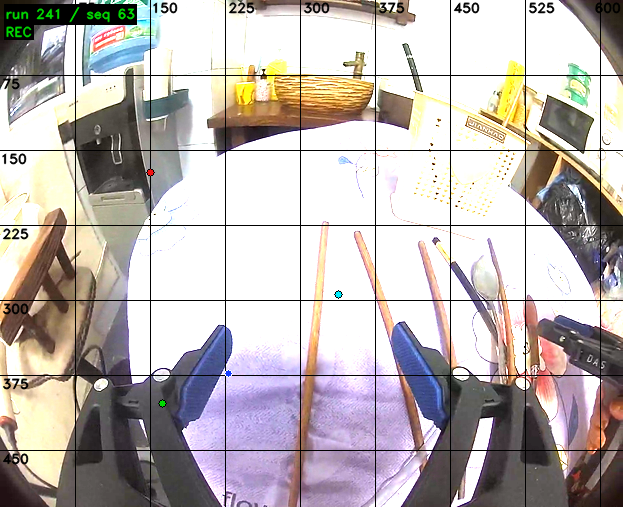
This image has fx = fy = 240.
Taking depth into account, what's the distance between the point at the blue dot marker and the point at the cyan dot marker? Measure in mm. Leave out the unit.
105
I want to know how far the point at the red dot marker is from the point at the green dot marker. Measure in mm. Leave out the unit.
832
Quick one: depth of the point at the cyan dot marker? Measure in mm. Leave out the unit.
193
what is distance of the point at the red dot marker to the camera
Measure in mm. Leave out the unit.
629
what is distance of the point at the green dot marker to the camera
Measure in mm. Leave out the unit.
54
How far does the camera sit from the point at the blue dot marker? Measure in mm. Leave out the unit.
139
